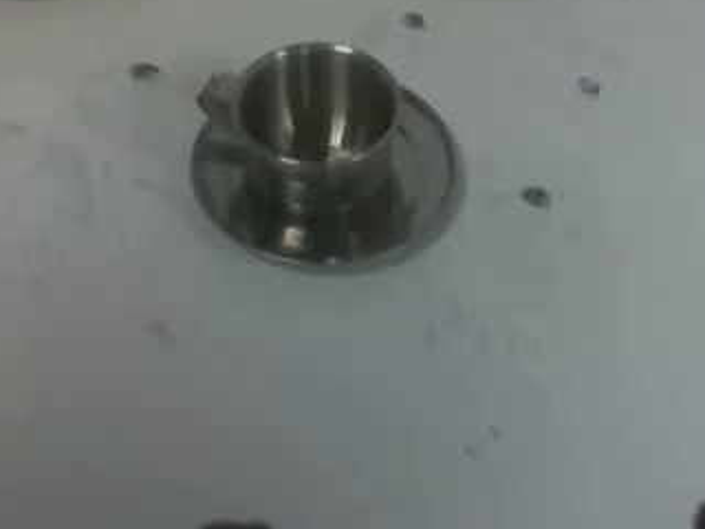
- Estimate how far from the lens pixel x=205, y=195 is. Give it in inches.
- Roughly 18.5 in.
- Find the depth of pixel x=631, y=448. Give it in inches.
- About 16.2 in.
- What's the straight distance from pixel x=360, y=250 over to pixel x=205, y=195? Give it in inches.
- Around 2.3 in.
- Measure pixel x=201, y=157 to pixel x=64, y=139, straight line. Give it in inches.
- ~2.1 in
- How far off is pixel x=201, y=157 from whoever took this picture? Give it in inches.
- I'd estimate 18.9 in.
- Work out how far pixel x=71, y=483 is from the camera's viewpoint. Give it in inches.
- It's about 15.9 in away.
